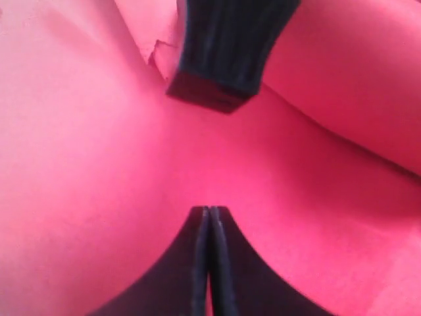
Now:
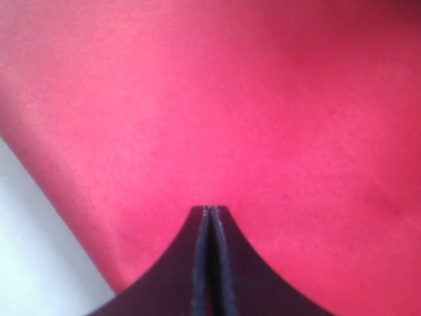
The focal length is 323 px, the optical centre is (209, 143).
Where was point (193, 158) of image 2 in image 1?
[60, 222]
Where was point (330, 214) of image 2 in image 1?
hidden
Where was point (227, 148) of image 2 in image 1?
[93, 207]
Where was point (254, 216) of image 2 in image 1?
[118, 272]
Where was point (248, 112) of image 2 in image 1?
[114, 169]
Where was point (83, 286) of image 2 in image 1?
out of view
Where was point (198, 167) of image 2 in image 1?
[64, 230]
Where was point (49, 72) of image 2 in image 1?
out of view
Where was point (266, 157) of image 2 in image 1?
[130, 210]
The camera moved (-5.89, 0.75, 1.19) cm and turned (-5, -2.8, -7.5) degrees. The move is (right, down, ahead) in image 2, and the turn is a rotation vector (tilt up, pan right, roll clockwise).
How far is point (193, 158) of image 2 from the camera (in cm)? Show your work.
In image 1: (60, 222)
Lens distortion: small
Without the rotation = (60, 222) rotated by (5, 2.8, 7.5) degrees = (74, 173)
Disparity in x = 74 - 193 = -119 px
Pixels from centre = 74 - 209 = -135 px
Depth = (focal length · move right - pixels from centre · move ahead) / disparity = (323 · (-5.89) - (-135) · 1.19) / (-119) = (-1902.47 - (-160.65)) / (-119) = -1741.82 / (-119) = 14.6 cm
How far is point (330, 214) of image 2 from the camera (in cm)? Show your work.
In image 1: hidden, so can't triangulate
Depth ≈ 14.0 cm
